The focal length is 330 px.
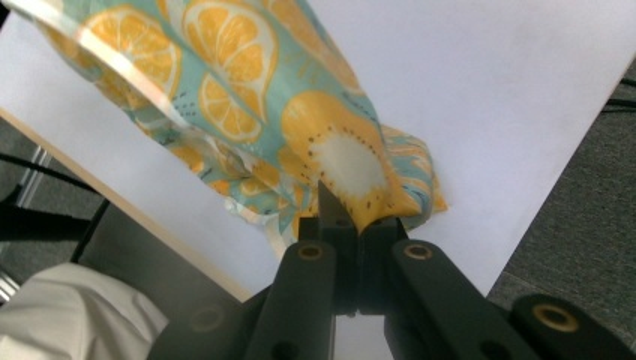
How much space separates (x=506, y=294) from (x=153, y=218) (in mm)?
963

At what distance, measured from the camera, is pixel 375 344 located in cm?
35.0

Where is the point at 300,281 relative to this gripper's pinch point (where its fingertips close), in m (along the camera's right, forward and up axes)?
(-0.012, -0.049, -0.013)

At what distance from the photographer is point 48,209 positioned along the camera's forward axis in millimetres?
1349

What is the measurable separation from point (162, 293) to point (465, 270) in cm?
47.4

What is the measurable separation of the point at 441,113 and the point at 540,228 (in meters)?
0.792

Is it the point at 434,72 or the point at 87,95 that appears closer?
the point at 434,72

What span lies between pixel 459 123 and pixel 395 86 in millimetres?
82

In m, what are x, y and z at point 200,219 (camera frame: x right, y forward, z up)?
(-0.148, 0.411, -0.051)

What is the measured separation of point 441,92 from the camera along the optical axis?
35.8cm

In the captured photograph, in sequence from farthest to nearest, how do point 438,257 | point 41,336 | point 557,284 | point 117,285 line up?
1. point 557,284
2. point 117,285
3. point 41,336
4. point 438,257

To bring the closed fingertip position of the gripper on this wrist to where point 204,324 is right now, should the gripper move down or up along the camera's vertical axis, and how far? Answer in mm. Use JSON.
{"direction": "down", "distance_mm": 18}

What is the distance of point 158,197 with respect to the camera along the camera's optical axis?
1.408 ft

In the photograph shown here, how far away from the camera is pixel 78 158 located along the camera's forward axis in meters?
0.466

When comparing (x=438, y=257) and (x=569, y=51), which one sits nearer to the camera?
(x=438, y=257)

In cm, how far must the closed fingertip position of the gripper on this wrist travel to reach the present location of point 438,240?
26.9

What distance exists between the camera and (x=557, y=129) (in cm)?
32.9

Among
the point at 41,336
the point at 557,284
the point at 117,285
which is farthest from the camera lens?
the point at 557,284

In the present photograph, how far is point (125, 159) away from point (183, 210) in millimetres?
118

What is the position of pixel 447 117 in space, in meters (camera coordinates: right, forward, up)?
(0.142, 0.354, 0.067)

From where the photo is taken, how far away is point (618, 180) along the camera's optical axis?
0.890 meters

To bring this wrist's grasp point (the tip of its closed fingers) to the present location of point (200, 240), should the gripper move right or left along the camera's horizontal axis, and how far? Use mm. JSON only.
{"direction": "left", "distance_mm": 156}

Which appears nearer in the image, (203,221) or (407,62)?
(407,62)

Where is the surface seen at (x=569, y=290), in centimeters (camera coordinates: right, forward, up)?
(70.4, 90.5, -31.0)

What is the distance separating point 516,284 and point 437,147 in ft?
2.649

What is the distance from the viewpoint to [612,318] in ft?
2.881

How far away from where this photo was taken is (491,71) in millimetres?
347
